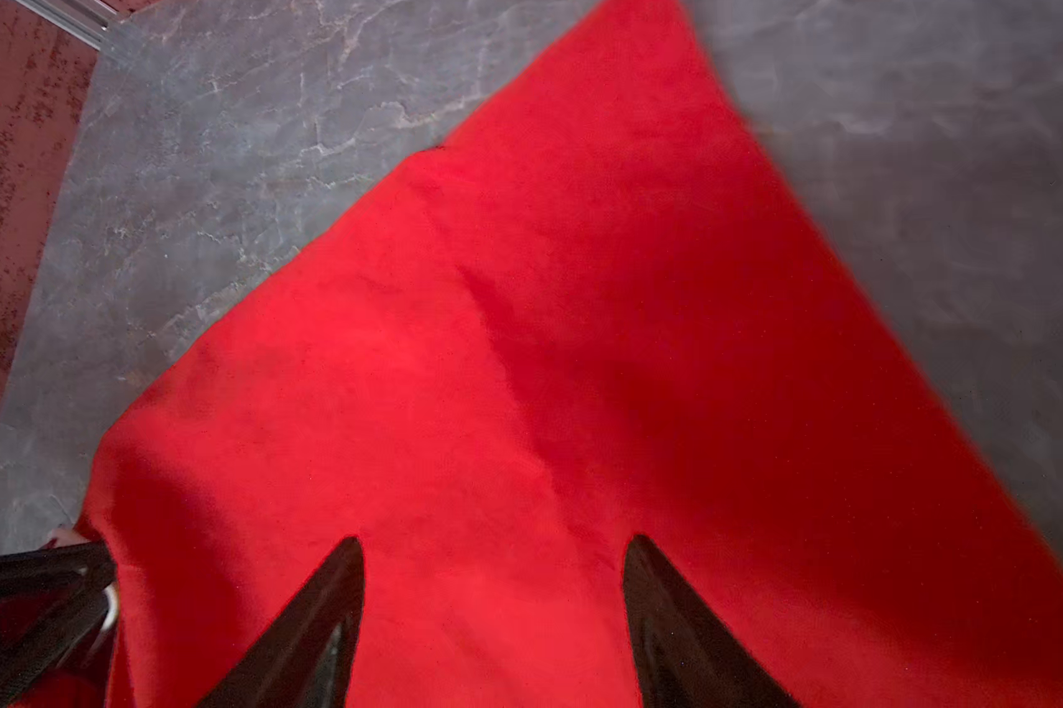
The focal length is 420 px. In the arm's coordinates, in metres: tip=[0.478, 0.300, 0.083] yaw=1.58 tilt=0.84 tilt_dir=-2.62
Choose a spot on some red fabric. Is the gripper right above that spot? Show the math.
Red fabric: at (575, 346)
Where the gripper would land: (560, 524)
Gap right in the image ≈ 0.009 m
Gap up in the image ≈ 0.056 m
Image right, in the arm's axes = (cos(yaw), sin(yaw)) = (cos(1.58), sin(1.58)) = (-0.009, 1.000)
Image up, in the arm's axes = (-sin(yaw), cos(yaw)) = (-1.000, -0.009)
Move = gap right × image right + gap up × image up = 0.009 × (-0.009, 1.000) + 0.056 × (-1.000, -0.009) = (-0.056, 0.008) m
New position = tip + move = (0.478, 0.300) + (-0.056, 0.008) = (0.422, 0.308) m
Distance to move = √((-0.056)² + 0.008²) = 0.057 m
Lined up (within 0.02 m)? 0.057 ≥ 0.02, so no
